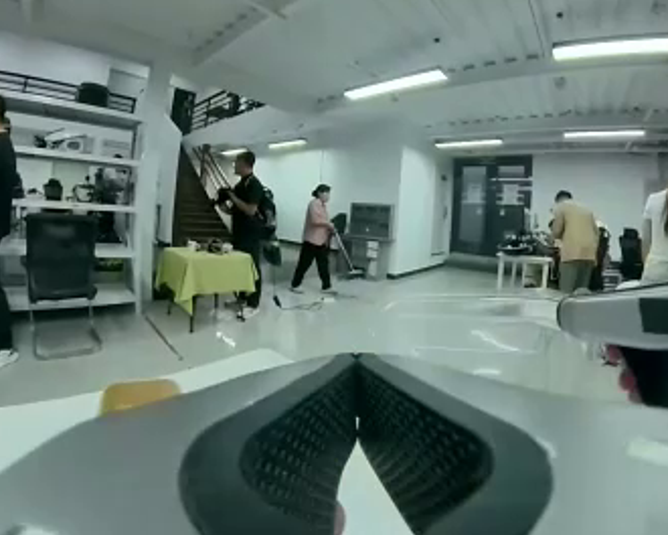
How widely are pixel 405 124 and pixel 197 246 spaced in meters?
4.012

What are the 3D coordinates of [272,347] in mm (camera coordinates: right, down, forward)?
(-521, 682, 2600)

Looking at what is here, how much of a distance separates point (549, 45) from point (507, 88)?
3.867 ft

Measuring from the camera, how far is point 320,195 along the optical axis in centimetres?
414.5

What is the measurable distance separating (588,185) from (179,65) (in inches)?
283.97

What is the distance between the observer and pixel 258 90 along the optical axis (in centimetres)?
380.8

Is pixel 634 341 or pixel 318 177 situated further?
pixel 318 177

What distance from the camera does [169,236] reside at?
5226 millimetres

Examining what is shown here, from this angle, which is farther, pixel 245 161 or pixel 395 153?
pixel 395 153

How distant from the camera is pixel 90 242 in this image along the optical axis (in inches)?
74.09

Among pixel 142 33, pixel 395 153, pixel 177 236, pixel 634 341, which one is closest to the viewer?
pixel 634 341

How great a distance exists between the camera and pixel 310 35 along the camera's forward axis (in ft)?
8.559

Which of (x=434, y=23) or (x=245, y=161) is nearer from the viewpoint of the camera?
(x=434, y=23)

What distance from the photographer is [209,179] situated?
21.937ft

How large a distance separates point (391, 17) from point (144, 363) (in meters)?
3.514

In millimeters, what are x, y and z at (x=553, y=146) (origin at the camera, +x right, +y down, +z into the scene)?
(4374, -2259, 4838)

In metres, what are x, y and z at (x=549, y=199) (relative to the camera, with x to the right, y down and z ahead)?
(4.377, -1.242, 5.214)

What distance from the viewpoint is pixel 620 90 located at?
8.518 feet

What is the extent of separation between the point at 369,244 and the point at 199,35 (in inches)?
158.04

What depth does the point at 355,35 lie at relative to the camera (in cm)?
255.1

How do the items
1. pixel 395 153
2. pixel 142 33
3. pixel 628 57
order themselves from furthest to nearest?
pixel 395 153 → pixel 142 33 → pixel 628 57

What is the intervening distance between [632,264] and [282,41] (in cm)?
678.7

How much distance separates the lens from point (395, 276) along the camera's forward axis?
17.972ft
